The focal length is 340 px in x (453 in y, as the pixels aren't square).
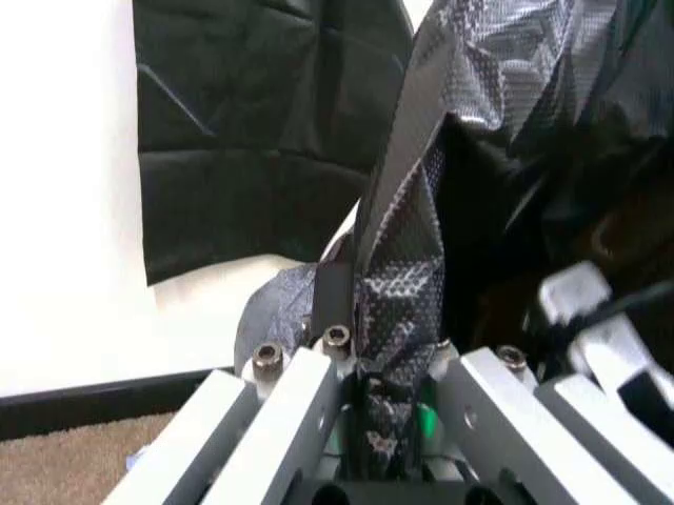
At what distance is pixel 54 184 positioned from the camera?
0.353 metres

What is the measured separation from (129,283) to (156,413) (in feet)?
0.577

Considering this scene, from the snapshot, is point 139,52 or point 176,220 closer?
point 139,52

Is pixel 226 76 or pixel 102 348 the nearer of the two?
pixel 226 76

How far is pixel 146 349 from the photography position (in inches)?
18.61

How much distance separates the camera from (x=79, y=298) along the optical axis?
0.408 meters

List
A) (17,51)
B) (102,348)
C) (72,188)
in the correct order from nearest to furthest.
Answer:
(17,51) → (72,188) → (102,348)

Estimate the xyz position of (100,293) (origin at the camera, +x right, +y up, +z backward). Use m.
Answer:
(-0.288, -0.034, -0.416)

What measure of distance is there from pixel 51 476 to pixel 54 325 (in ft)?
0.477

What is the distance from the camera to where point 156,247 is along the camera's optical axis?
0.376 metres

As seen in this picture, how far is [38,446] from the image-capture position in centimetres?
44.2

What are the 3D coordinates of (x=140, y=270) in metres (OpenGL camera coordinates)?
(-0.244, -0.014, -0.427)

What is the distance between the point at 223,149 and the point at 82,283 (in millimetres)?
210

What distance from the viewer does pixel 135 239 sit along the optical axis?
0.409 metres

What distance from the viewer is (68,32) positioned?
1.028ft

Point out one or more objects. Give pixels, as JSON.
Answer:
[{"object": "garbage bag", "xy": [405, 263]}]

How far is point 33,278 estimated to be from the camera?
0.379 m

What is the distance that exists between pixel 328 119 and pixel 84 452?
0.460 m
